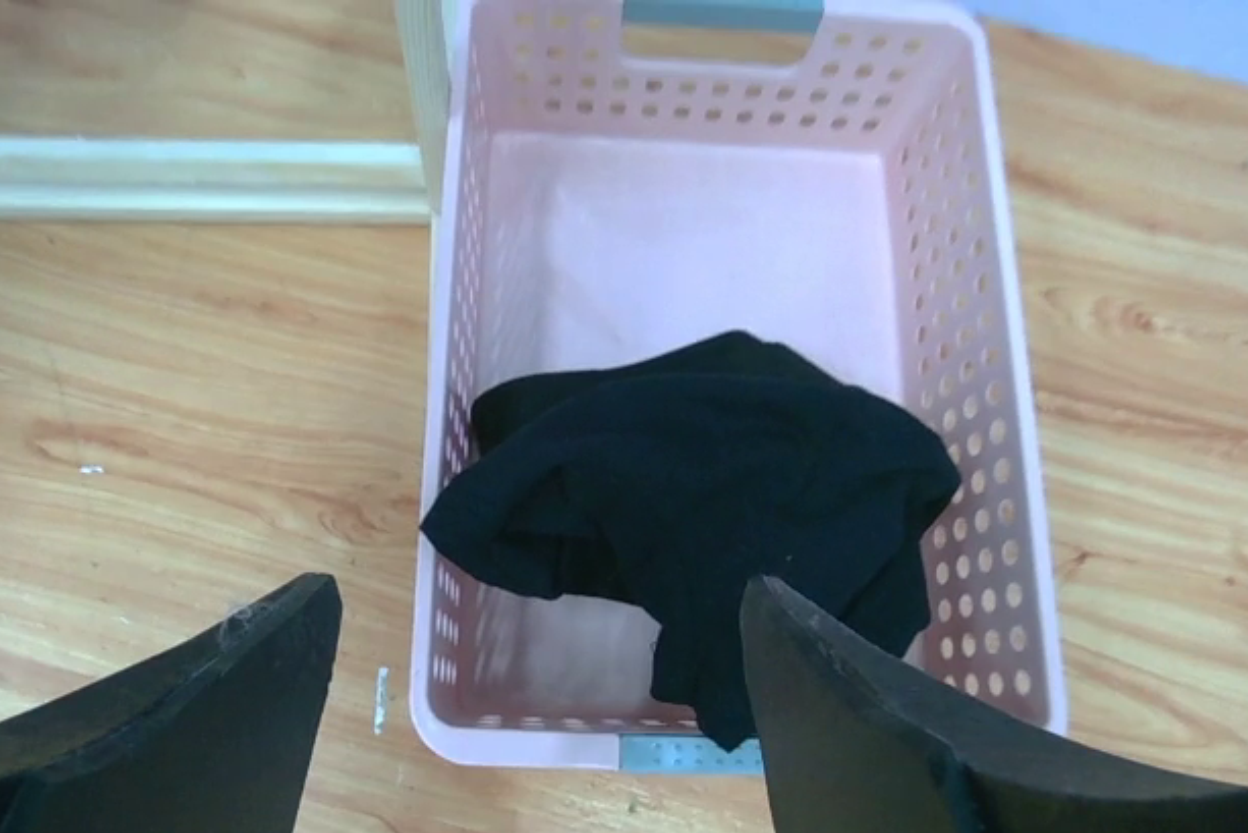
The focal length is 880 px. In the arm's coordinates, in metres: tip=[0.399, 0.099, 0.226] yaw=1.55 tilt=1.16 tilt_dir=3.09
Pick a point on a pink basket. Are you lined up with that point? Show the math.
Pink basket: at (693, 198)
Where the gripper would land if lowered straight down: (529, 685)
Gap right in the image: about 0.072 m
Gap up in the image: about 0.224 m
Image right, in the arm's axes = (cos(yaw), sin(yaw)) = (cos(1.55), sin(1.55)) = (0.021, 1.000)
Image up, in the arm's axes = (-sin(yaw), cos(yaw)) = (-1.000, 0.021)
Move = gap right * image right + gap up * image up = 0.072 * (0.021, 1.000) + 0.224 * (-1.000, 0.021) = (-0.222, 0.077) m
Goal = tip + move = (0.399, 0.099) + (-0.222, 0.077) = (0.177, 0.176) m
Length of the move = sqrt((-0.222)^2 + 0.077^2) = 0.235 m
Lined up (within 0.02 m)? 0.235 >= 0.02, so no
